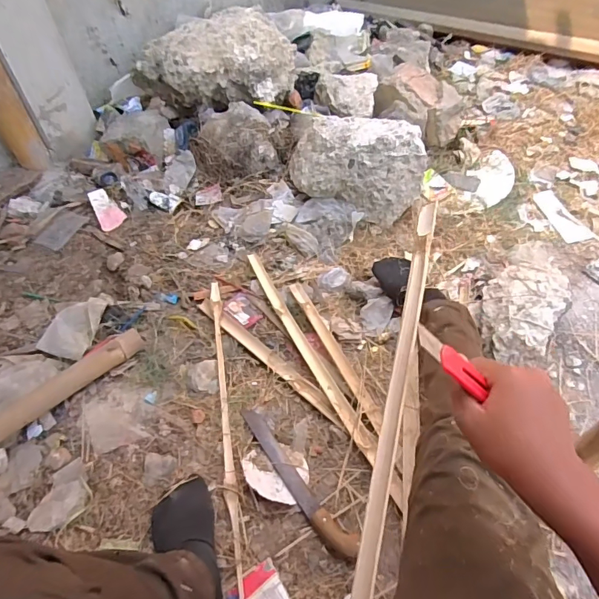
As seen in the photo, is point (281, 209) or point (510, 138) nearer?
point (281, 209)

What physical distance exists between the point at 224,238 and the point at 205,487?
0.61m

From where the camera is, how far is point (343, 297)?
3.363ft

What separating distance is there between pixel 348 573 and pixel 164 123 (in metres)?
1.25

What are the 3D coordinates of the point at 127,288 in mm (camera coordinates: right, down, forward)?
(-385, -24, 995)

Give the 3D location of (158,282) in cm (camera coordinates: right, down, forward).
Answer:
(-32.8, -4.0, 102.7)

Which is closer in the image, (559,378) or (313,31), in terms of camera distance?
(559,378)

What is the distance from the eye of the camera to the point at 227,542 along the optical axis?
707 millimetres

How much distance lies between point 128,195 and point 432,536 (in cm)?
110.2

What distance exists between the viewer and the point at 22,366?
0.90 metres

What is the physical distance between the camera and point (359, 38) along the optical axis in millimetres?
1533

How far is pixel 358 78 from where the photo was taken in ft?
4.29

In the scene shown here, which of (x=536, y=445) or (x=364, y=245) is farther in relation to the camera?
(x=364, y=245)

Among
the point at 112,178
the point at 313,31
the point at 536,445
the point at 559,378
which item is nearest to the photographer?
the point at 536,445

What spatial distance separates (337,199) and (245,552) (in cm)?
81.1

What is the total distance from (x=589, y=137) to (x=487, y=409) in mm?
1363

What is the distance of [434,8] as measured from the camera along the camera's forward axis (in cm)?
173.6

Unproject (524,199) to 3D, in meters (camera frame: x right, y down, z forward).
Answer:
(0.619, -0.274, 1.211)

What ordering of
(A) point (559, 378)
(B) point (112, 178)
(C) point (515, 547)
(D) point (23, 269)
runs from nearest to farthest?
(C) point (515, 547) < (A) point (559, 378) < (D) point (23, 269) < (B) point (112, 178)

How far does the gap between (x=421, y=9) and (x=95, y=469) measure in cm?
194.6

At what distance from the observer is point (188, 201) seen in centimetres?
121.8

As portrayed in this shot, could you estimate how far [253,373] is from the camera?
0.90m

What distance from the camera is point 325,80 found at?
4.291ft
